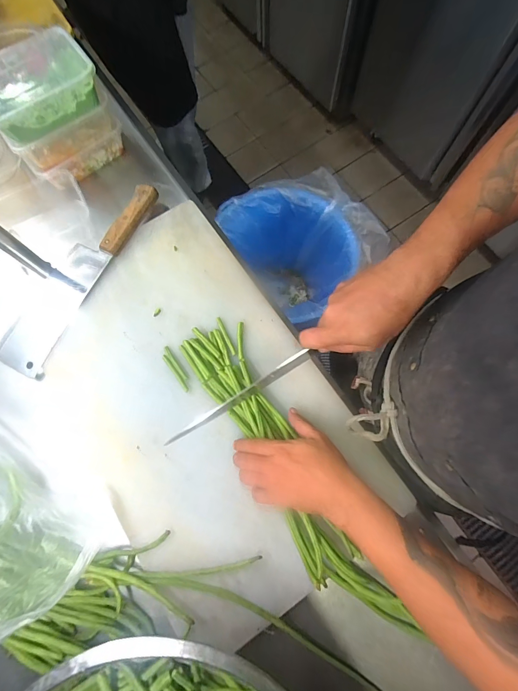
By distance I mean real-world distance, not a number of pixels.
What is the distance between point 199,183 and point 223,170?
28.7 cm

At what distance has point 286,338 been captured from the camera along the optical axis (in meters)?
0.49

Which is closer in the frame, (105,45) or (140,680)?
(140,680)

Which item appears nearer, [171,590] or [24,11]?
[171,590]

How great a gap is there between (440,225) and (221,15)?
242.4 cm

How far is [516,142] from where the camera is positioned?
0.29 meters

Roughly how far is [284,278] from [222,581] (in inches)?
45.86

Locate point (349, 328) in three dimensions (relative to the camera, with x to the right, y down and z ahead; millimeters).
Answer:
(94, -18, 339)

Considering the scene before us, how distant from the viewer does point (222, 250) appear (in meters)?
0.54

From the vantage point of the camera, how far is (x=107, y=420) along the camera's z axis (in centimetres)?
48.1

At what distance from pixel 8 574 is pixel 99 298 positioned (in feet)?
1.26

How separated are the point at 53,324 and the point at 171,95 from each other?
3.159ft

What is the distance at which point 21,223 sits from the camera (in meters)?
0.58

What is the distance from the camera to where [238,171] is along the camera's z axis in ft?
5.81

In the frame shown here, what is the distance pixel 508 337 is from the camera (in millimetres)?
241

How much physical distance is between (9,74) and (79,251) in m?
0.27

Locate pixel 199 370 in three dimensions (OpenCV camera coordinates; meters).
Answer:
(-0.088, 0.036, 0.481)

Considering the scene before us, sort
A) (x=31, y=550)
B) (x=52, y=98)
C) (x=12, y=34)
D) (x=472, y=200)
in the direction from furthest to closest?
(x=12, y=34) > (x=52, y=98) > (x=31, y=550) > (x=472, y=200)

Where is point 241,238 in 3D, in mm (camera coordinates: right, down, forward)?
(-59, -352, 1063)

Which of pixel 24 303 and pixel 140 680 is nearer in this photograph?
pixel 140 680

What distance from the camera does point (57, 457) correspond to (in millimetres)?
471

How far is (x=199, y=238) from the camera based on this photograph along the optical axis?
55.0cm

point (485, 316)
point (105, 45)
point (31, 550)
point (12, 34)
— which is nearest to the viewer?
point (485, 316)
